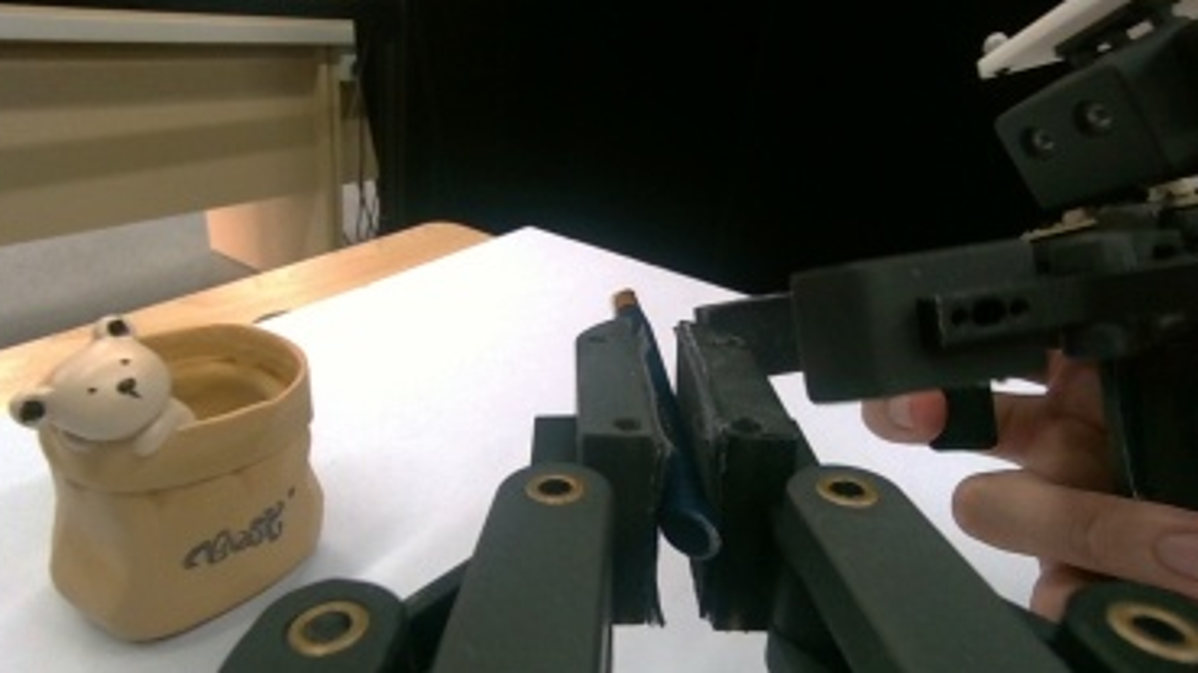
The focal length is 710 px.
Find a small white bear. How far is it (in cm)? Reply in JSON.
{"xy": [101, 399], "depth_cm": 17.8}
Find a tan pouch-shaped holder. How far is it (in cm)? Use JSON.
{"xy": [189, 522], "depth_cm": 21.0}
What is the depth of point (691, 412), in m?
0.10
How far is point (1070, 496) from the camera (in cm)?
16.5
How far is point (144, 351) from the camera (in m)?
0.19
